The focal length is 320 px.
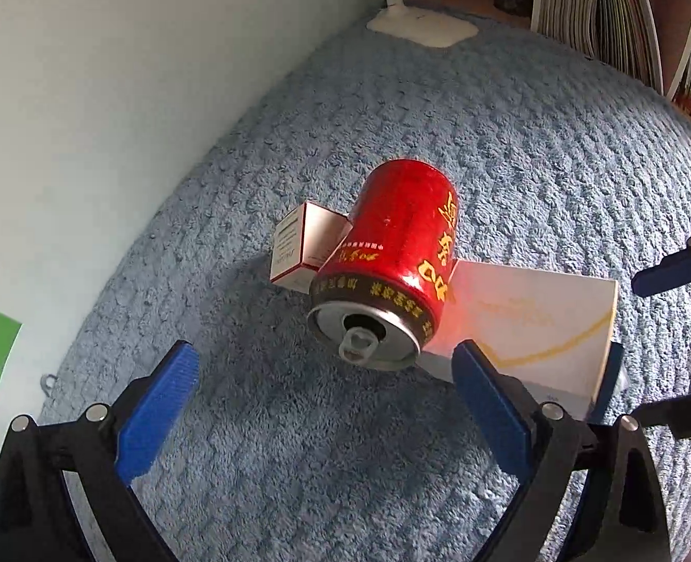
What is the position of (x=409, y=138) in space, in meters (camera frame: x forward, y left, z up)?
(0.272, -0.061, 0.132)

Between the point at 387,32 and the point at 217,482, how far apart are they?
0.564 m

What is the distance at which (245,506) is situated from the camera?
0.608ft

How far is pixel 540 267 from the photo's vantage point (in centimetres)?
20.7

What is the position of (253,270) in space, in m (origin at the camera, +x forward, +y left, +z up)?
(0.241, 0.072, 0.008)

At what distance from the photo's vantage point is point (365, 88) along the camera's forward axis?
0.309 m

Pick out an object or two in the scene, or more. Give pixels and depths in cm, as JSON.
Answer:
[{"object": "red drink can", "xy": [391, 259], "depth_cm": 13.2}, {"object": "blue fleecy cloth", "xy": [427, 145], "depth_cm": 26.7}]

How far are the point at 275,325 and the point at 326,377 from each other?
5.2 centimetres

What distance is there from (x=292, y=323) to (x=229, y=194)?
14.2 centimetres

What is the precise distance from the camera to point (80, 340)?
239 mm

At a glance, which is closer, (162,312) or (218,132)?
(162,312)

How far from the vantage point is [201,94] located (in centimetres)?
26.6

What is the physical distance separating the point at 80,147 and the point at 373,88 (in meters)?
0.305

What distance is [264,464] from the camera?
192mm

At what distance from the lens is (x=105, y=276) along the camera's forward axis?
0.257 metres

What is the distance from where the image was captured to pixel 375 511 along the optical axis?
168 millimetres

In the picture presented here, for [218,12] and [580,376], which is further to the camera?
[218,12]
